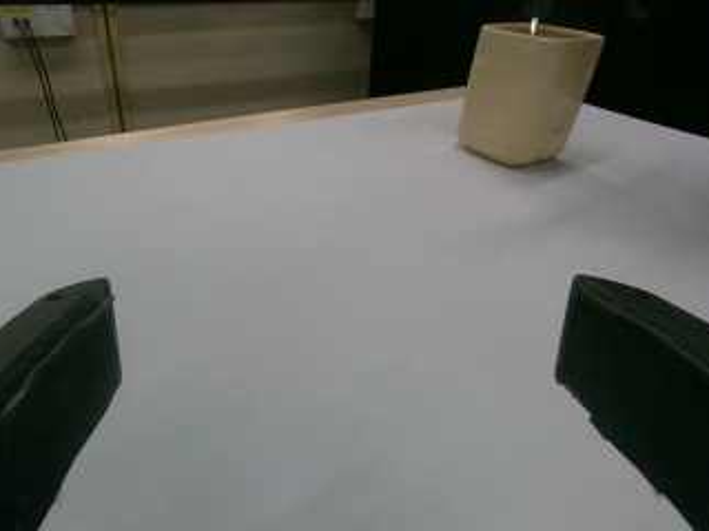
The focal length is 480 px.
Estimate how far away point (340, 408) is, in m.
0.21
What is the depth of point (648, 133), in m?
0.54
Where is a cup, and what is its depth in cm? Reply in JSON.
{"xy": [528, 94], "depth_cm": 39.8}
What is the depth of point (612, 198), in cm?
39.5
